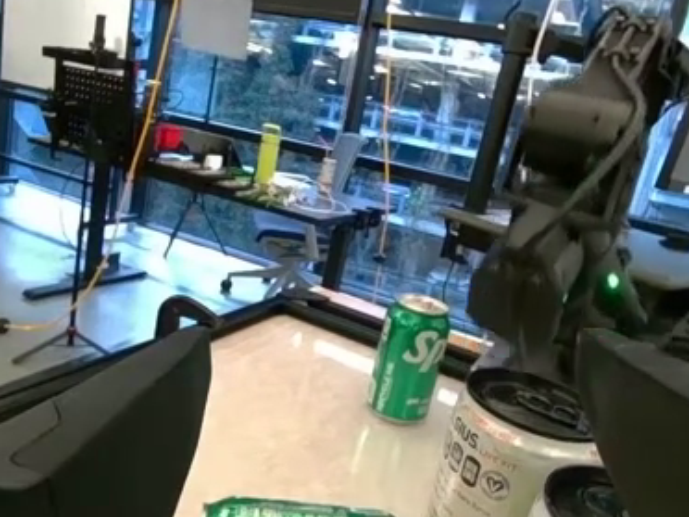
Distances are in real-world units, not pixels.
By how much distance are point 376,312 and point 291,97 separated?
292.9 cm

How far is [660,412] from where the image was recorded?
0.274ft

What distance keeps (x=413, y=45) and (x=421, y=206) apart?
924 millimetres

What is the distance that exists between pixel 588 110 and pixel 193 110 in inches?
145.19

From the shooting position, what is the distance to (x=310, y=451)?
1.738 feet

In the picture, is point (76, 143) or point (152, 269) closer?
point (76, 143)

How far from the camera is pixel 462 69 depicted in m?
3.395

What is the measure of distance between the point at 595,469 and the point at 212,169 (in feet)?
7.844

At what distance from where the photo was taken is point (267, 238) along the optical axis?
3.305m

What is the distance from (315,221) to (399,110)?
65.39 inches

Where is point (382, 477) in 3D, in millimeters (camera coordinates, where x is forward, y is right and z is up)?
(515, 32, -187)

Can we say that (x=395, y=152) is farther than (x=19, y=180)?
No

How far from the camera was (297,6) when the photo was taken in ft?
11.311

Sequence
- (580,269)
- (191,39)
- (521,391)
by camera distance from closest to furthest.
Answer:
(521,391) < (580,269) < (191,39)

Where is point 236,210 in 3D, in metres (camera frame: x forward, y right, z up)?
(3.639, -0.665, 0.295)

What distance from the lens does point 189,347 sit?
0.312 ft

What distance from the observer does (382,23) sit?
3.420 meters

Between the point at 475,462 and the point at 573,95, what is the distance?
277 mm

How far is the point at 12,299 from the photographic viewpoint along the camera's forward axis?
268.7cm

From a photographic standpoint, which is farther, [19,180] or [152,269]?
[19,180]

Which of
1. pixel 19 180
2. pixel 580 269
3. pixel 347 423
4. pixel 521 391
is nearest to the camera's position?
pixel 521 391

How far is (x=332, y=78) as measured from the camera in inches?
139.00

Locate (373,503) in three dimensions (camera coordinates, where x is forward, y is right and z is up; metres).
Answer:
(0.479, 0.022, -0.194)
